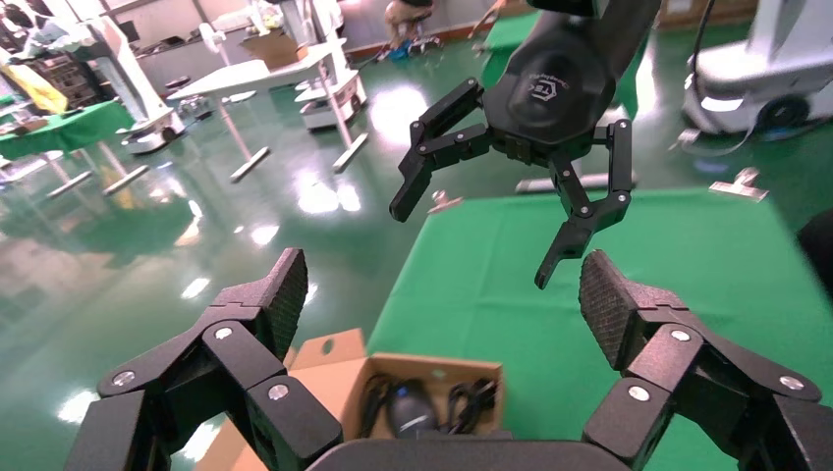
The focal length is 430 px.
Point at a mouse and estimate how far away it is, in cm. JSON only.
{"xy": [412, 414], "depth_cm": 50.2}
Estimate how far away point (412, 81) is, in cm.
405.0
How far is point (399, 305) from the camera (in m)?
0.69
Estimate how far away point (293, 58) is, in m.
2.58
